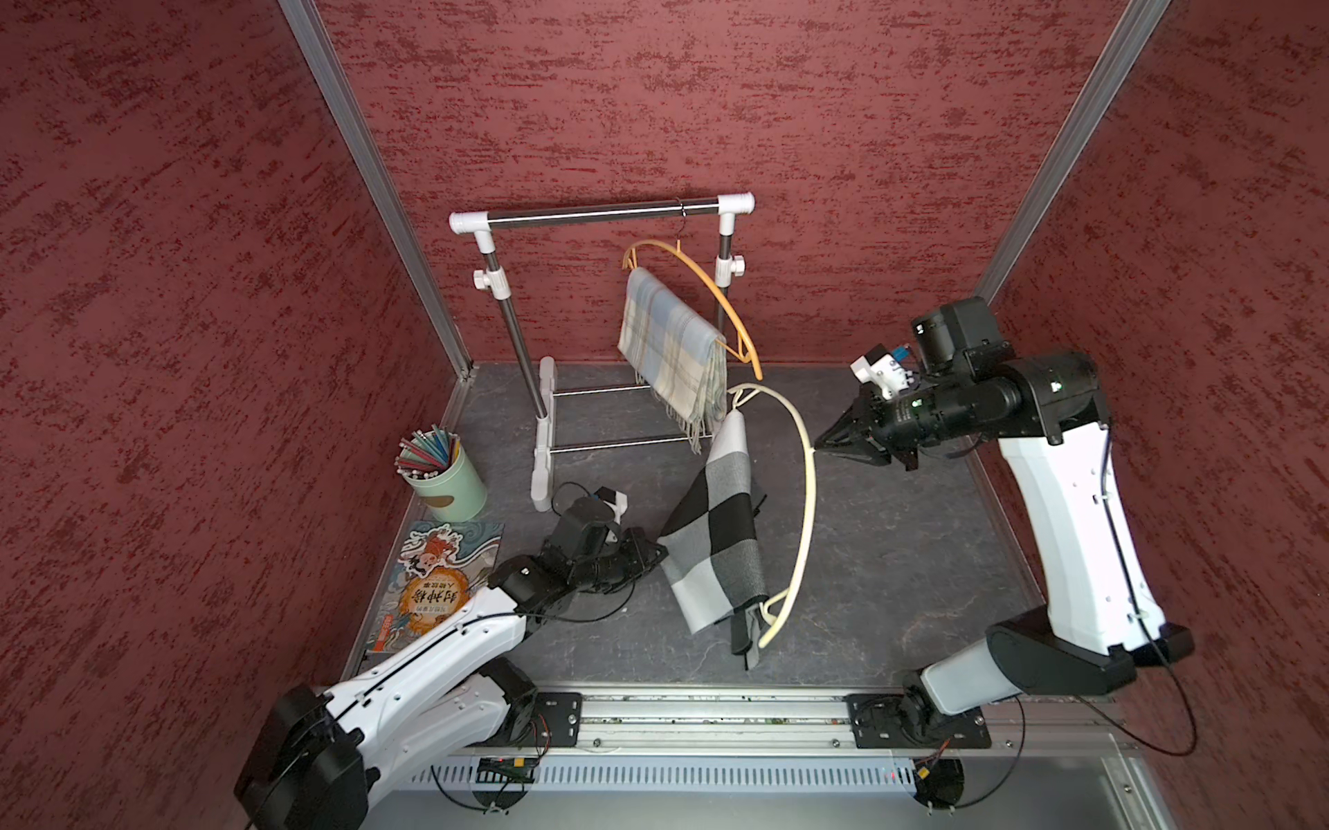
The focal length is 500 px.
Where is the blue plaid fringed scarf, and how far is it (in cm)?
(667, 346), 92.0 cm
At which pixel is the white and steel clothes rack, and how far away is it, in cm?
(538, 382), 115.3 cm
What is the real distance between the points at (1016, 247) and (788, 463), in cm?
62.0
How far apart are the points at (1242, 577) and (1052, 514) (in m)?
0.428
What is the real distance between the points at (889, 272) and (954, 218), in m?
0.151
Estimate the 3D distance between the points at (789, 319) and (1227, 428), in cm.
73.5
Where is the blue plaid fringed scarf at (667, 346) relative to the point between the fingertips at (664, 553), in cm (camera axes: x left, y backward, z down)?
-0.1, -12.4, -34.6
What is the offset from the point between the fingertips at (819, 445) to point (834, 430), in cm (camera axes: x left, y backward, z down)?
-1.3, 2.0, -2.0
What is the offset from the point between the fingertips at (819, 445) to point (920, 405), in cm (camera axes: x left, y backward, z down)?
-7.1, 11.5, -4.9
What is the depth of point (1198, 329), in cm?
65.3
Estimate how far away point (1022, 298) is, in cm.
99.6
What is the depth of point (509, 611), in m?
0.543
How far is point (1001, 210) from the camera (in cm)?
96.1
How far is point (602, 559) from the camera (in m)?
0.675
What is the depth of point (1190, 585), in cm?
66.5
